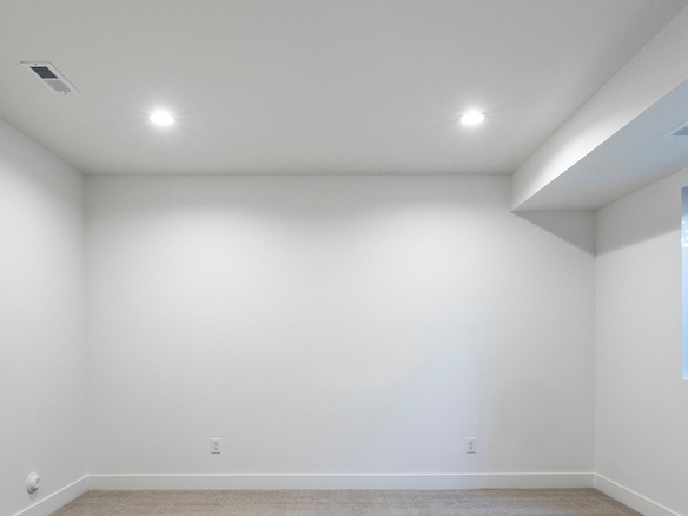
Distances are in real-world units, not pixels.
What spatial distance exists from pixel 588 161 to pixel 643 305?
49.3 inches

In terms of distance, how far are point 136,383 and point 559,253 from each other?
3736 millimetres

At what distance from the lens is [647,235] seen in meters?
4.01

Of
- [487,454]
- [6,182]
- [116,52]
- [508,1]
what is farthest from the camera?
[487,454]

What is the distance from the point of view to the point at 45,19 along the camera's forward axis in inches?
106

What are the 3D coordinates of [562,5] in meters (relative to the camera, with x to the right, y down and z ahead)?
(0.90, -1.03, 2.42)

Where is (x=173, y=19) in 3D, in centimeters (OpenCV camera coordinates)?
(-71, -100, 265)

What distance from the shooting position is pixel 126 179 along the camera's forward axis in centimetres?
513

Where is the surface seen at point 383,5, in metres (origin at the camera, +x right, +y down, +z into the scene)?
(0.17, -1.02, 2.48)

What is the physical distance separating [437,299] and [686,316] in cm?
192

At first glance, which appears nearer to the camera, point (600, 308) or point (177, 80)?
point (177, 80)

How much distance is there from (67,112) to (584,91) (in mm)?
3044

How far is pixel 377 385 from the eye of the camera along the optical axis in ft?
15.6

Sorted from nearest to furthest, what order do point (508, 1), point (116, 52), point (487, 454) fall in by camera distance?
1. point (508, 1)
2. point (116, 52)
3. point (487, 454)

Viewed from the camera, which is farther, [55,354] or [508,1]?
[55,354]

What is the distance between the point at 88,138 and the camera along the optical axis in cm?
421

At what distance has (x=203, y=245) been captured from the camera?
16.4 ft

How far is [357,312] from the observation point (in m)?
4.87

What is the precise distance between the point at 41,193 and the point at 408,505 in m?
3.50

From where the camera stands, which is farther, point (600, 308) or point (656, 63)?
point (600, 308)

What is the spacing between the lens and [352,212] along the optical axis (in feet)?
16.3

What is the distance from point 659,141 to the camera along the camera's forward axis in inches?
123

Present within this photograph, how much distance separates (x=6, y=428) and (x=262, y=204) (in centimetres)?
247
